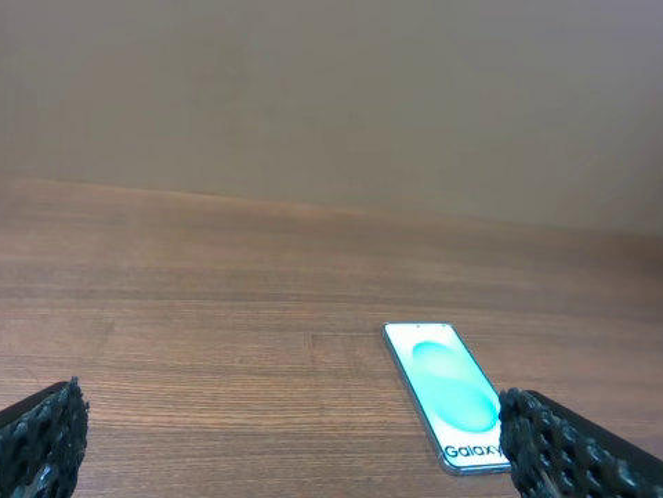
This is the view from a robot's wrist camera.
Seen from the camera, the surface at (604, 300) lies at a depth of 0.544 meters.
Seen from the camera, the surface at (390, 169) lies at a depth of 0.633 meters.
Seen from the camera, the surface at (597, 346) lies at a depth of 0.456 meters.
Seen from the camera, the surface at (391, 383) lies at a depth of 0.356 meters.
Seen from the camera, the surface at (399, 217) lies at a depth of 0.653 meters.
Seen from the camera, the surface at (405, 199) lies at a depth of 0.662 meters.
